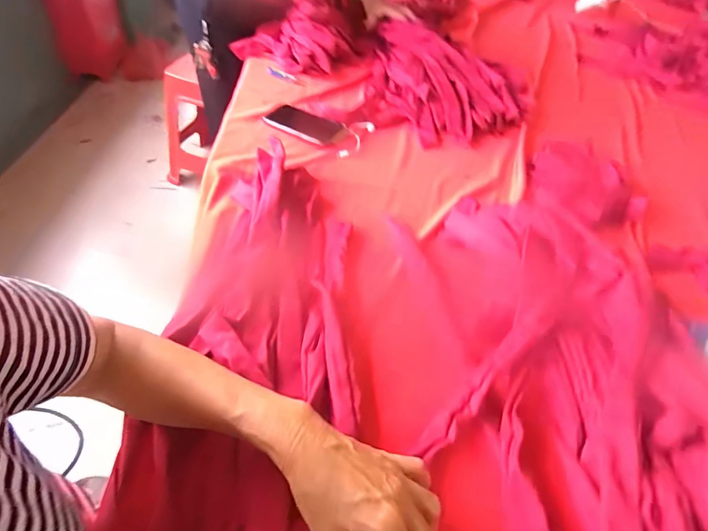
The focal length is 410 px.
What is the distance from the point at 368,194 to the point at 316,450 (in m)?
0.449

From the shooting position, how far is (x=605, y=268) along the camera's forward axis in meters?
0.533

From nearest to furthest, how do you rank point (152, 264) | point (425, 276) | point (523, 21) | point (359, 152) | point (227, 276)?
1. point (227, 276)
2. point (425, 276)
3. point (359, 152)
4. point (523, 21)
5. point (152, 264)

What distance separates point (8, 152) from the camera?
1.736 m

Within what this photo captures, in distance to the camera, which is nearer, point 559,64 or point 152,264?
point 559,64

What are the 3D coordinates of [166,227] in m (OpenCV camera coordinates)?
(-0.828, -0.170, 1.761)

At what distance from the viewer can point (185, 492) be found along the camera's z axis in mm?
355

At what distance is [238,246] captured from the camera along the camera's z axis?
1.787ft

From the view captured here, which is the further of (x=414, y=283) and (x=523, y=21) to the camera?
(x=523, y=21)

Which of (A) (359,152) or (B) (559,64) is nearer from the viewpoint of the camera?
(A) (359,152)

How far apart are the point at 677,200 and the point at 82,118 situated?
253.5cm

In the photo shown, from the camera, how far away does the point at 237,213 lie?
1.951 feet

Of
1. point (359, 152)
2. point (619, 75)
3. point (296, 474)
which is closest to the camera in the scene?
point (296, 474)

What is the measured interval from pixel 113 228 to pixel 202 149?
0.626 m

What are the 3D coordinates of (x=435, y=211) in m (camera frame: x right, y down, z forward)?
(0.130, -0.089, 0.674)

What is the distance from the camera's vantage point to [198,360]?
1.205ft

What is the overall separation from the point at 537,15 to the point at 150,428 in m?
1.836

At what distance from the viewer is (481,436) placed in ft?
1.342

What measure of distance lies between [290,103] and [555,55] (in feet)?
3.561

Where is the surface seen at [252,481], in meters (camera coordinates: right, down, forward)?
(-0.091, 0.190, 0.370)

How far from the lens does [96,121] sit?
210.7cm

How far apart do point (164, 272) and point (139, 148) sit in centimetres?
71.3

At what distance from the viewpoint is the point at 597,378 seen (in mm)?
450
